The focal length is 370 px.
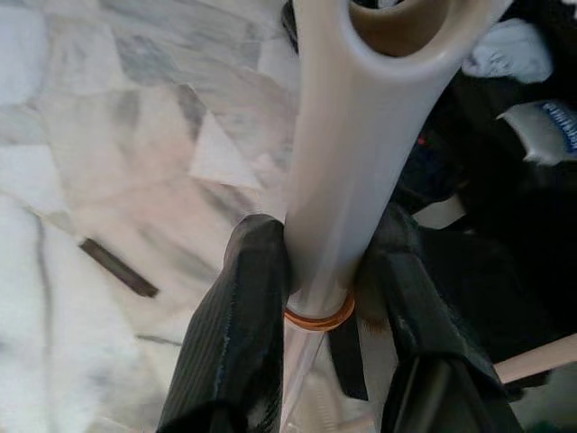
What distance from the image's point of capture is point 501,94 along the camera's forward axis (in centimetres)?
90.4

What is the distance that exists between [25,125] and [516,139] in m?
1.15

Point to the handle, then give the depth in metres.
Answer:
(360, 135), 0.061 metres

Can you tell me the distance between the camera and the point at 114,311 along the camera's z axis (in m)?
0.75

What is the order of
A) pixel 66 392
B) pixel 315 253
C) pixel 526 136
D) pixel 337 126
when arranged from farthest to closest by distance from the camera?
pixel 526 136
pixel 66 392
pixel 315 253
pixel 337 126

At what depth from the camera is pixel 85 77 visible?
97.7 cm

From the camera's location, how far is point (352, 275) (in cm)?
8.9

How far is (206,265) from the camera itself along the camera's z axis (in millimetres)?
868

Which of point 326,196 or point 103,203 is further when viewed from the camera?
point 103,203

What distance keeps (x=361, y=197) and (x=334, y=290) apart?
0.108 ft

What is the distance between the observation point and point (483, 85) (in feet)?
3.02

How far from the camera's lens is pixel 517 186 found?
89.4 centimetres

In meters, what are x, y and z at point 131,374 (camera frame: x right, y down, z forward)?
(-0.307, 0.309, 0.710)

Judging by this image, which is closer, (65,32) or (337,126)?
(337,126)

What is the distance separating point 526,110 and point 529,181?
17.5 cm

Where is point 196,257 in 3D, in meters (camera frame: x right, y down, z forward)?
(-0.220, 0.099, 0.866)

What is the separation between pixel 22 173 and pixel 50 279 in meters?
0.26

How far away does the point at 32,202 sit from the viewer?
790mm
